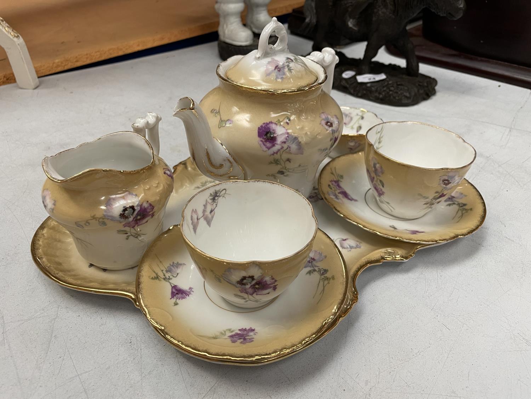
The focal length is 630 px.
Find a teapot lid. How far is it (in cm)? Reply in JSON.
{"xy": [272, 65], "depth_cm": 47.1}
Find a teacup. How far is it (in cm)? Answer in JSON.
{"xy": [248, 238], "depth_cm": 47.0}
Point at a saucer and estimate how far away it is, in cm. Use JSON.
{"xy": [230, 322], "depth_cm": 41.6}
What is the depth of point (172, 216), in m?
0.518
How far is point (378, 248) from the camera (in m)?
0.487
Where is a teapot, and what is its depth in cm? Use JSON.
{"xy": [265, 116], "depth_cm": 46.8}
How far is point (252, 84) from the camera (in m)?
0.467
